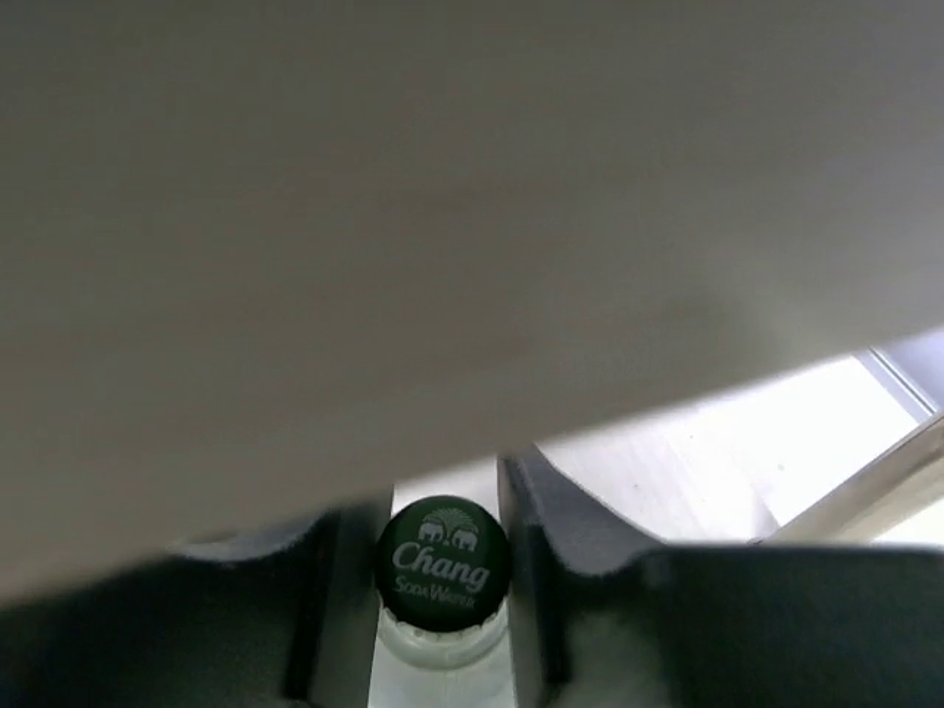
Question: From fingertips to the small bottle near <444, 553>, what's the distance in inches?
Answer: ~2.0 inches

